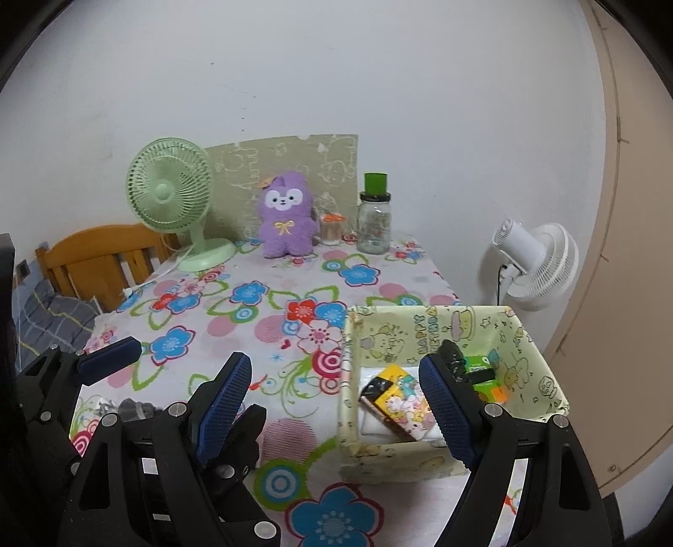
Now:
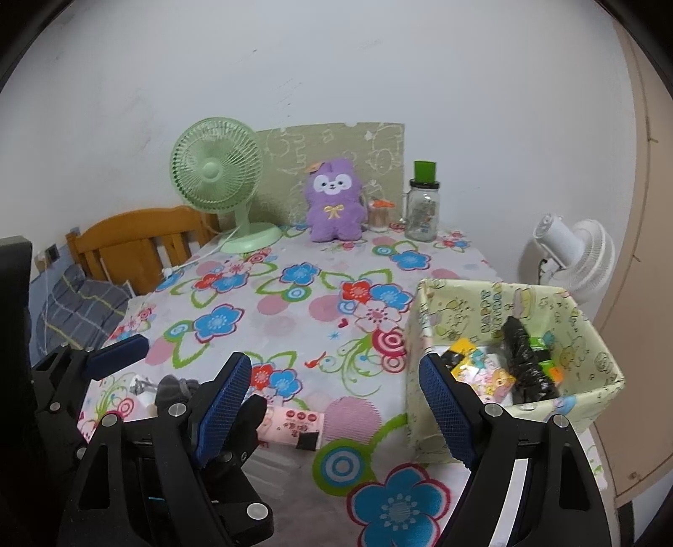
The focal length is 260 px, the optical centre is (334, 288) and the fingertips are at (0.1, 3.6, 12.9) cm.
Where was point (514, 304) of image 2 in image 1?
[452, 326]
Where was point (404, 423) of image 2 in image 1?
[336, 444]
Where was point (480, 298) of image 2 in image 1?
[414, 322]
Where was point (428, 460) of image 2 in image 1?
[360, 480]
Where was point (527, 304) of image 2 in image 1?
[467, 324]
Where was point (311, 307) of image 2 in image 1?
[257, 328]
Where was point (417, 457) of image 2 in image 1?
[349, 477]
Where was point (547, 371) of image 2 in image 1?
[489, 392]
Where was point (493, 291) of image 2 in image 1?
[427, 315]
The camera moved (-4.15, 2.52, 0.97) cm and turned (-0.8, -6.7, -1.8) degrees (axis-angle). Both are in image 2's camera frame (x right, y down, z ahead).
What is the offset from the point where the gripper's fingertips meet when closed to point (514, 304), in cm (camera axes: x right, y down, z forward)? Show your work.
Same point in image 1: (452, 326)
Lens distortion: too large to triangulate
Depth ≈ 23.9 cm
Right of the camera ≈ 20.1 cm
Down from the camera ≈ 1.7 cm
Offset = (right, down, depth) - fingertips = (20.1, 1.7, 23.9) - (0.1, 3.6, 12.9) = (20.0, -1.9, 11.0) cm
Is that point where the fingertips would close? no
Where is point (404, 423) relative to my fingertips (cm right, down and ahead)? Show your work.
Same point in image 1: (336, 444)
Lens distortion: too large to triangulate
Depth ≈ 22.3 cm
Right of the camera ≈ 6.8 cm
Down from the camera ≈ 13.1 cm
Offset = (right, down, depth) - fingertips = (6.8, 13.1, 22.3) - (0.1, 3.6, 12.9) = (6.7, 9.5, 9.4) cm
Is that point where the fingertips would close? no
